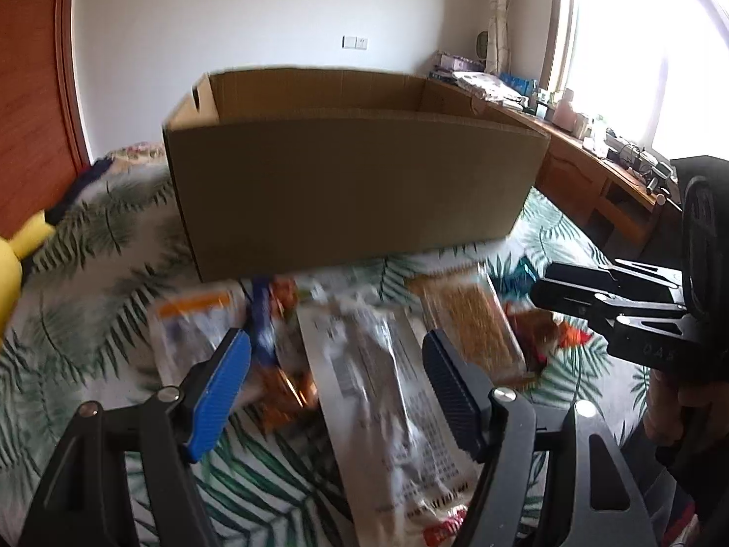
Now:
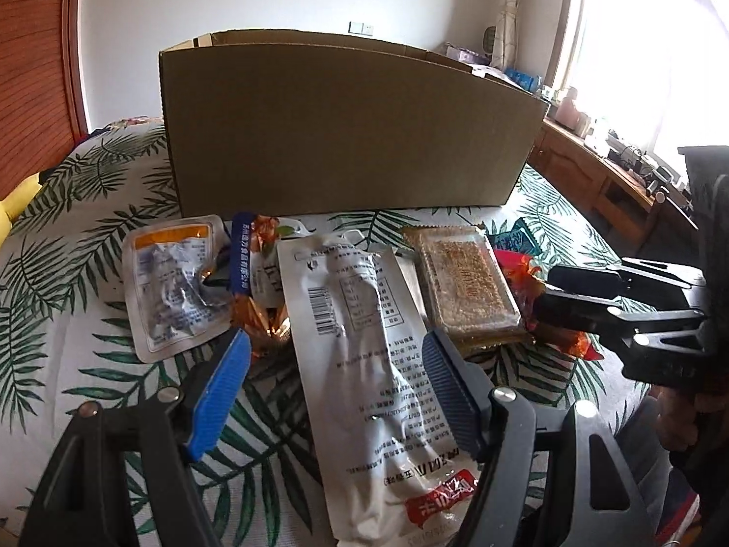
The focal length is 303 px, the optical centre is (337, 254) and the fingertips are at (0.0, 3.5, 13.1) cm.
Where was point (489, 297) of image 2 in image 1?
[495, 346]
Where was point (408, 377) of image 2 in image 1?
[423, 428]
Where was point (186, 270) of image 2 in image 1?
[213, 340]
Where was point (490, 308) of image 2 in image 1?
[496, 359]
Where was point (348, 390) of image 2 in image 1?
[371, 446]
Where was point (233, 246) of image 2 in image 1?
[255, 313]
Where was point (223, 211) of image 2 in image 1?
[240, 272]
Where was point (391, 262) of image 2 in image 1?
[403, 322]
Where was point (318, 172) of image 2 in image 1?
[329, 231]
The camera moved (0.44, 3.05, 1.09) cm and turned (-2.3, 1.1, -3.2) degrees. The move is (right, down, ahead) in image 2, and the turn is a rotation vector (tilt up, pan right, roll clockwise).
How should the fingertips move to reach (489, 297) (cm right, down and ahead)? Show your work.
Match in image 1: (495, 346)
Lens distortion: too large to triangulate
Estimated depth ≈ 14.6 cm
Right of the camera ≈ 8.1 cm
Down from the camera ≈ 2.3 cm
From the fingertips = (right, down, depth) − fingertips = (8.1, 2.3, 14.6) − (0.0, 3.5, 13.1) = (8.1, -1.2, 1.5) cm
Between the fingers? no
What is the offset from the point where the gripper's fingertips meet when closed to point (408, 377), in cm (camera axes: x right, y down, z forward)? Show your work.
Match in image 1: (423, 428)
Lens distortion: too large to triangulate
Estimated depth ≈ 12.7 cm
Right of the camera ≈ 3.2 cm
Down from the camera ≈ 5.6 cm
From the fingertips = (right, down, depth) − fingertips = (3.2, 5.6, 12.7) − (0.0, 3.5, 13.1) = (3.2, 2.1, -0.4) cm
Between the fingers? no
